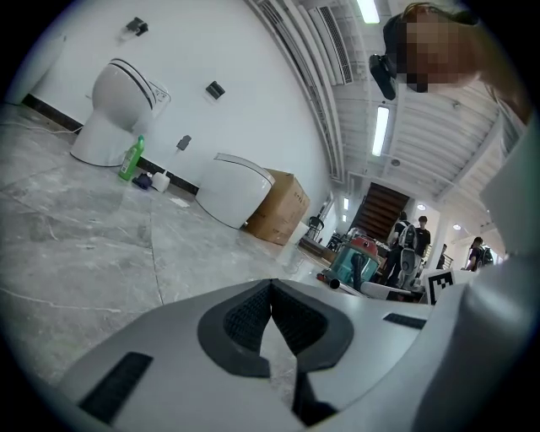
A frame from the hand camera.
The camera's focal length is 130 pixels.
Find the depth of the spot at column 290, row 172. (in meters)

2.45 m

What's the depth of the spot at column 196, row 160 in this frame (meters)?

1.22 m

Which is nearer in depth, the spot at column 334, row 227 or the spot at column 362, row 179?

The spot at column 362, row 179

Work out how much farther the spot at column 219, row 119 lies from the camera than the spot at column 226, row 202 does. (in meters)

0.29 m

